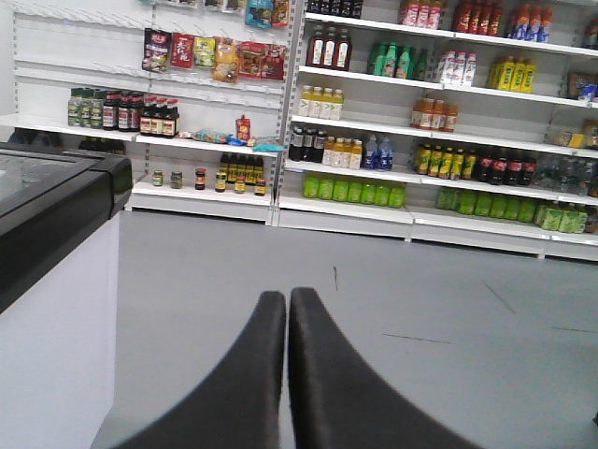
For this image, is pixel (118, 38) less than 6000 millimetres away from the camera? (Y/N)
Y

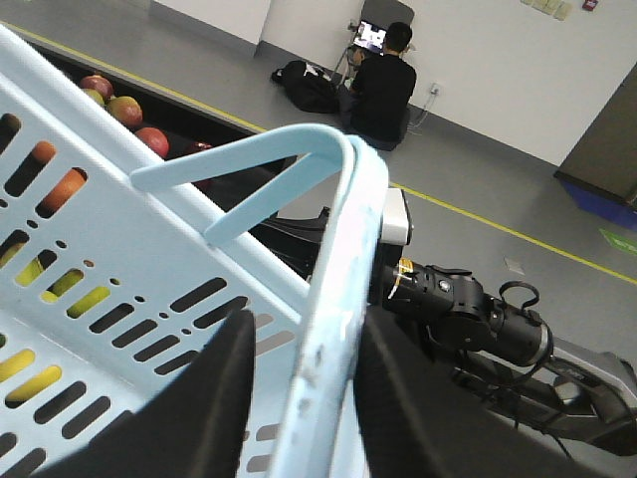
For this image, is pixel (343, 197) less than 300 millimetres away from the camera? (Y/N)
Y

